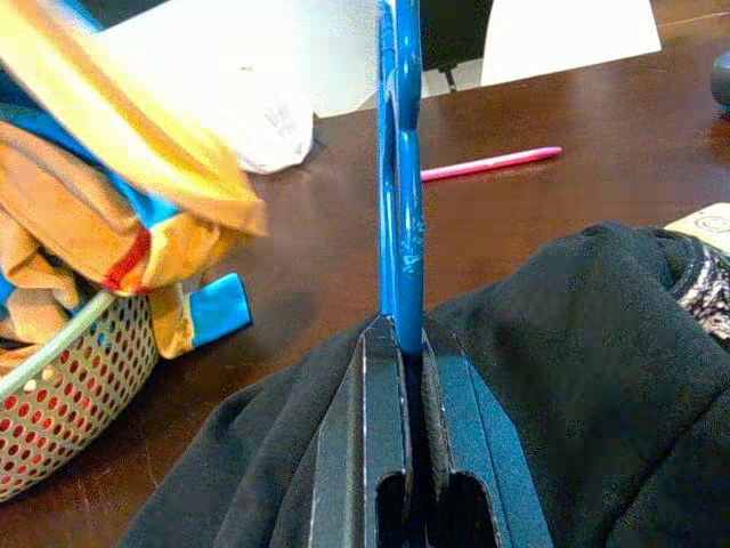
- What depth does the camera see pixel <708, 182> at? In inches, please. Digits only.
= 13.4
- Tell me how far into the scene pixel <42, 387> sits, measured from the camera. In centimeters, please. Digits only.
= 29.4
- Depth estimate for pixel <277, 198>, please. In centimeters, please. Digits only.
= 61.1
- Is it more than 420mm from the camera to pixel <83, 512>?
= No
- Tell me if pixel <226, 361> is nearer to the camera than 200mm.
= No
